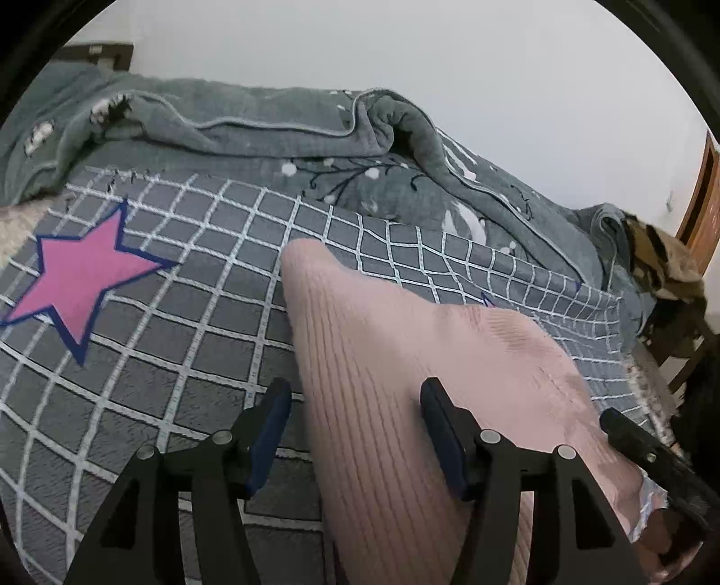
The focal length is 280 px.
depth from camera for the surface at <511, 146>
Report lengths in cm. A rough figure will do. about 62 centimeters
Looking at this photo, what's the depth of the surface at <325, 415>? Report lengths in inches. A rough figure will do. about 5 inches
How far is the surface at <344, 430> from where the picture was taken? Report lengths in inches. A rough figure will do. about 4 inches
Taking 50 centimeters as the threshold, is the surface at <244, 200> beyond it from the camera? no
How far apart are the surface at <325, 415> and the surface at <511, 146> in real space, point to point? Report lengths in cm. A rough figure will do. about 88 centimeters
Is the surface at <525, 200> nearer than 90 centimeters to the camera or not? yes
